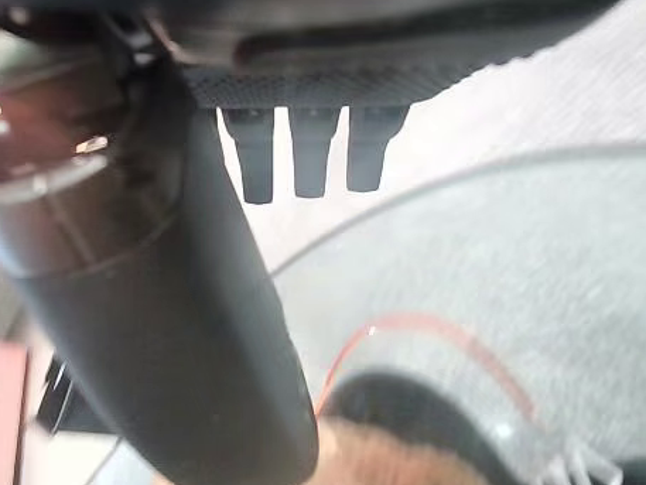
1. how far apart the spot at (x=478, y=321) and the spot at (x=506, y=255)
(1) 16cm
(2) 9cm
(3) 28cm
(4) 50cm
(2) 9cm
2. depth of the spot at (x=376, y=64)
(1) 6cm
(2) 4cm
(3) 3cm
(1) 6cm
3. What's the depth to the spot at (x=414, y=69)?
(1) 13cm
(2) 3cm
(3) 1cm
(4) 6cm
(4) 6cm
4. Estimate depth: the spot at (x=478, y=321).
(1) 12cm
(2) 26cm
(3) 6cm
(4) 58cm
(4) 58cm
